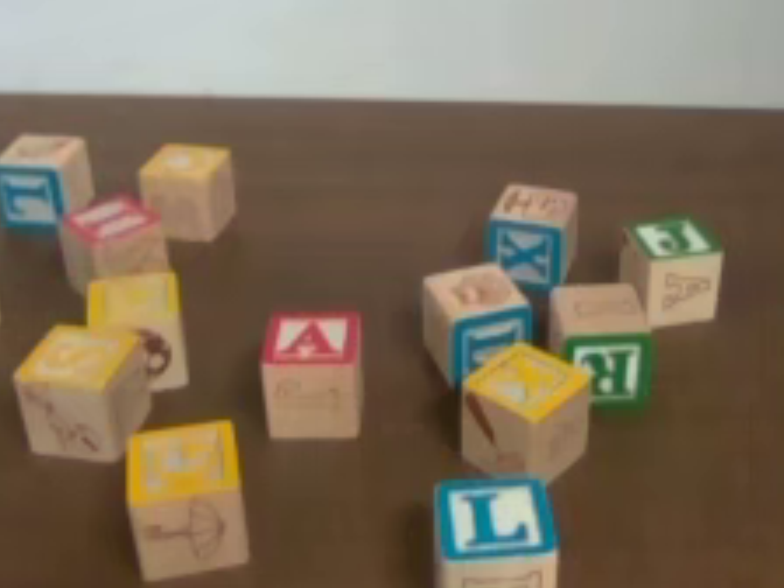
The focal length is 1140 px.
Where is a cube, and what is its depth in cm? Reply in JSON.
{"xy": [491, 516], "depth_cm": 30.4}
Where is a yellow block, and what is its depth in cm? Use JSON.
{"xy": [183, 463], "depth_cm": 32.2}
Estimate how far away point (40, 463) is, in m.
0.368
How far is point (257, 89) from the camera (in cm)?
63.8
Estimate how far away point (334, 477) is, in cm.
36.3
